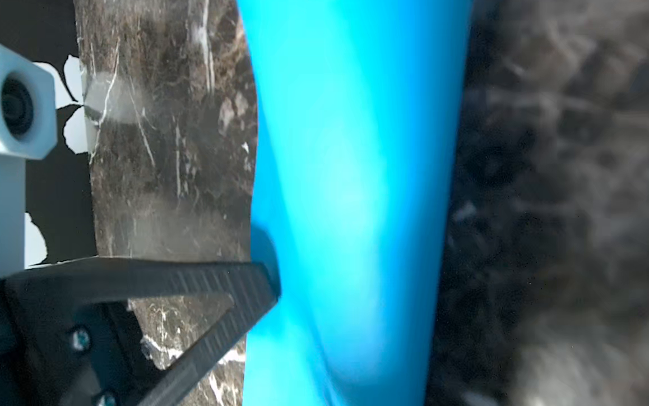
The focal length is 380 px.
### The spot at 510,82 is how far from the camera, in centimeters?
7 centimeters from the camera.

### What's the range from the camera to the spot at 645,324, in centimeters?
Roughly 6 centimeters.

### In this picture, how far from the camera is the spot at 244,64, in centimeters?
It's about 15 centimeters away.

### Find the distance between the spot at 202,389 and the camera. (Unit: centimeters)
20 centimeters.

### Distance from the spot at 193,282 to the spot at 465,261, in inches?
I'd say 3 inches.

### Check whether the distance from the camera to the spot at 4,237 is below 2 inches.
nope

